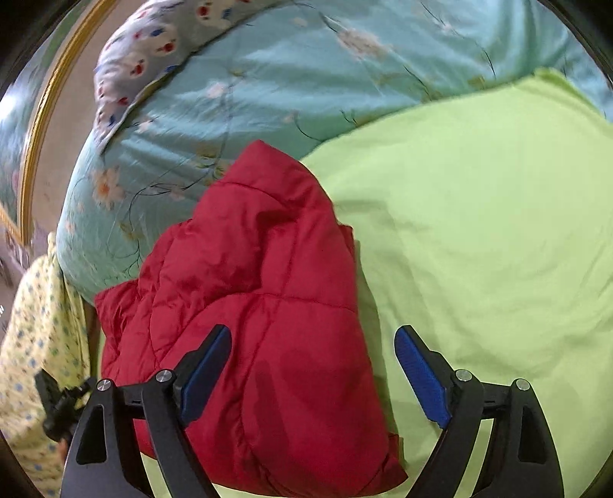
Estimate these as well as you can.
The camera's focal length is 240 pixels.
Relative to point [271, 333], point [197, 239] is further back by 5.0 cm.
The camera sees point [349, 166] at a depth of 29.5 cm.
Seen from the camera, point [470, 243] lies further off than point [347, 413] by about 4.8 cm.
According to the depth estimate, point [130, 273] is 50.0 cm from the camera.
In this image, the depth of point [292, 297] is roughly 15.7 cm.
